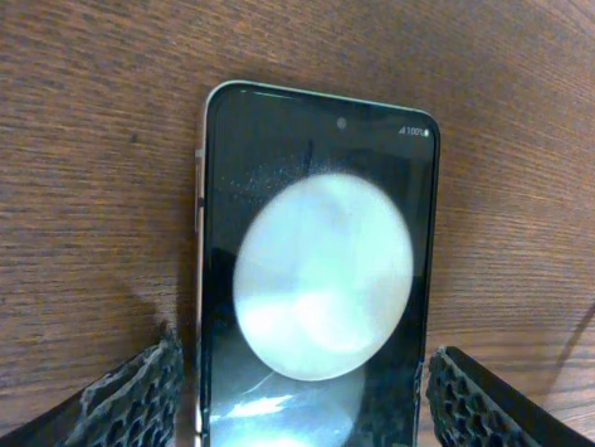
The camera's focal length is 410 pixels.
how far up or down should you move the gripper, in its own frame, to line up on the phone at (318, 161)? up by 0.045 m
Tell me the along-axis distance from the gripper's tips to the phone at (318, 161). 0.014 m
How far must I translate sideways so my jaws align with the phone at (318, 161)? right by 0.002 m
